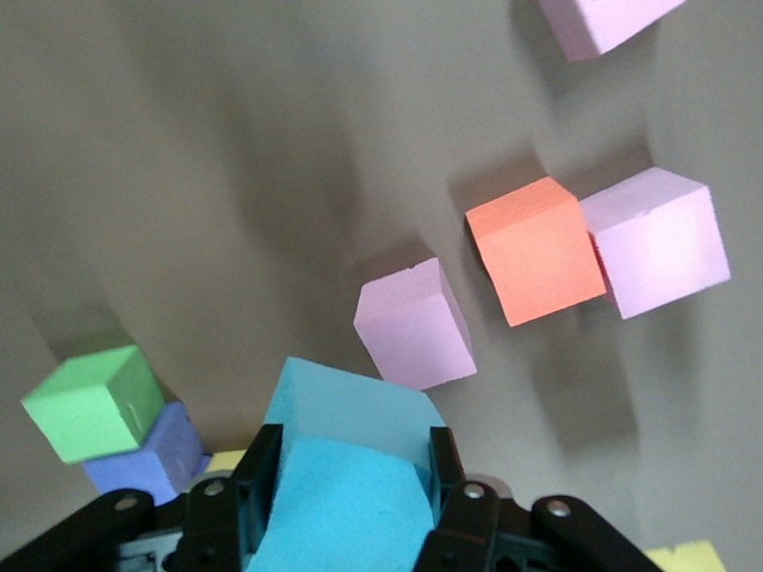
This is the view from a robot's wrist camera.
The orange block at pixel x=531, y=235 — how long is it? No need to be exact. Answer in a sentence.
The longest visible dimension of the orange block at pixel x=531, y=235 is 8cm.
Is the width of the orange block at pixel x=531, y=235 above 9.6cm?
no
Find the distance between the blue block at pixel x=165, y=464 and the camera. No need to be exact. Answer in a sentence.
The camera sees the blue block at pixel x=165, y=464 at a depth of 36cm.
